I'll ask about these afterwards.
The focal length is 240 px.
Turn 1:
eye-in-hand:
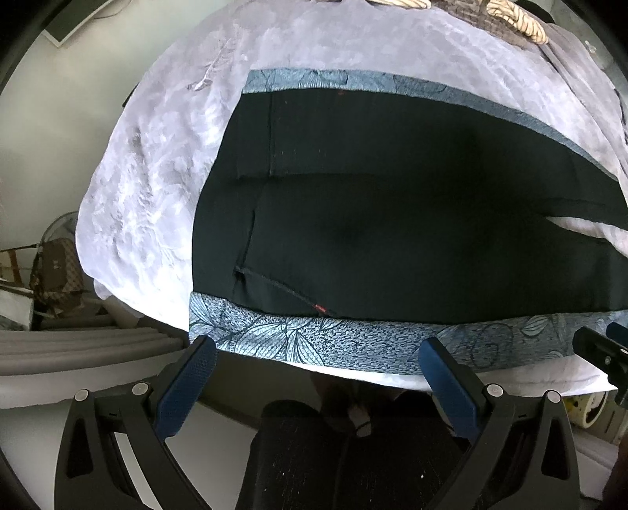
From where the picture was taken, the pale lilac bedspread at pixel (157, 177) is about 27 cm away.
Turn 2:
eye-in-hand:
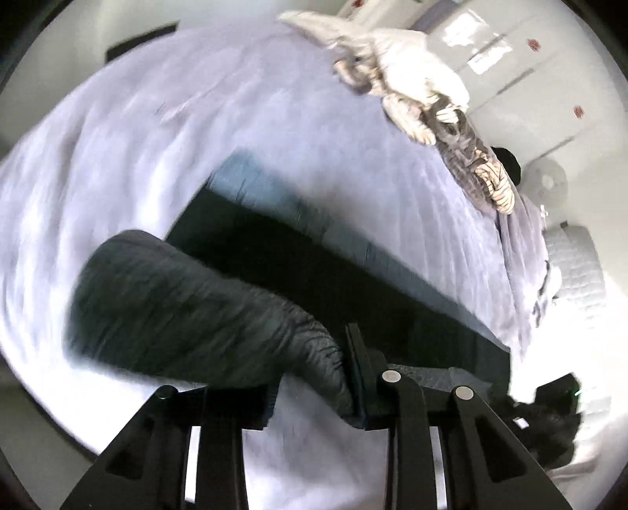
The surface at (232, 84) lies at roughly 28 cm from the camera.
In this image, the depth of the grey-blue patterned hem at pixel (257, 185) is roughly 26 cm.
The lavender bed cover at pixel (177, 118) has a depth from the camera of 23 cm.
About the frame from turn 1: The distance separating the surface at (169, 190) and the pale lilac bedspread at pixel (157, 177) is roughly 4 cm.
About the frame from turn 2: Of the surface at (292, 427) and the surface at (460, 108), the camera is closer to the surface at (292, 427).
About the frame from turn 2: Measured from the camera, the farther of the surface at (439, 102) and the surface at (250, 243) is the surface at (439, 102).
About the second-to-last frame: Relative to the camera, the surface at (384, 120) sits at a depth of 24 cm.
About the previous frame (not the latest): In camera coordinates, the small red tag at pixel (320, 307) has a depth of 20 cm.
